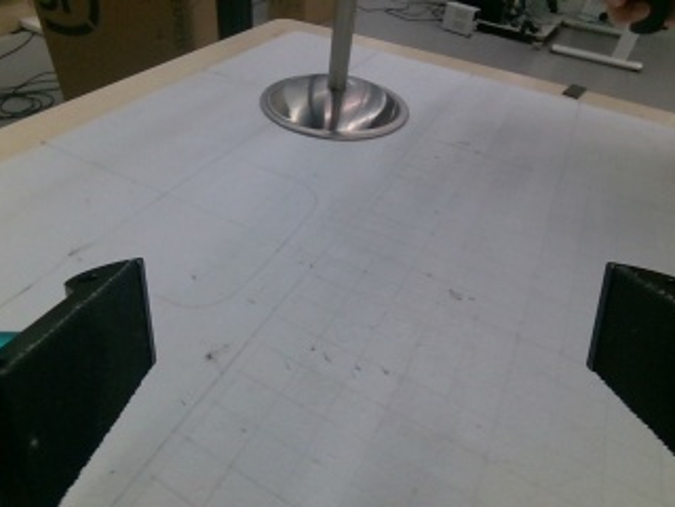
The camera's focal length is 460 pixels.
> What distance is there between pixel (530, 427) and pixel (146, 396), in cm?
approx. 18.1 cm
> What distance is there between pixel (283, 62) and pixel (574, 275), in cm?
approx. 40.6 cm
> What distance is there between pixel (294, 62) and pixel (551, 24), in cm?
approx. 338.2 cm
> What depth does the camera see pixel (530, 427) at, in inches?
approx. 8.6 in
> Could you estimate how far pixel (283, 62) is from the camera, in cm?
approx. 54.4 cm
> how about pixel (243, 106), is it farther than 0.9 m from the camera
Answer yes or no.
no
